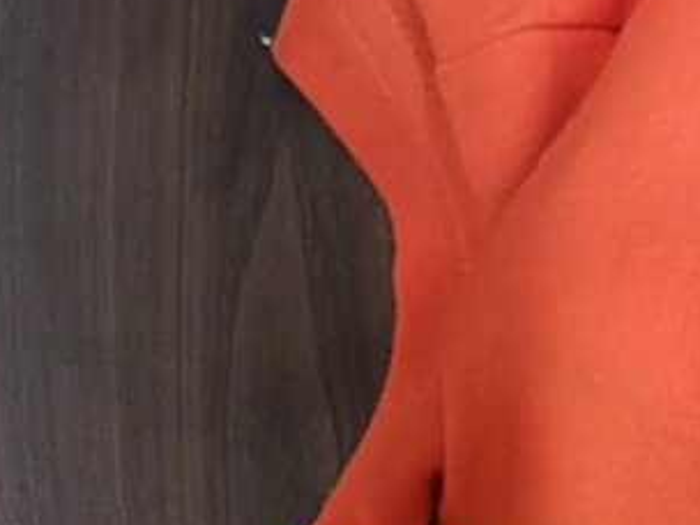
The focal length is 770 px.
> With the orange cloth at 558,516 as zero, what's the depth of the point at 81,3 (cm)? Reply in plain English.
It's 10.9 cm deeper.
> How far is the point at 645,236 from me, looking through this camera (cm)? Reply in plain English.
Approximately 9.0 cm.
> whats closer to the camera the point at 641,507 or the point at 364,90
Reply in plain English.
Closer: the point at 641,507
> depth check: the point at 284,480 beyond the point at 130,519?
No
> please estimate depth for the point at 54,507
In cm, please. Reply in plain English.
22.4 cm or so.
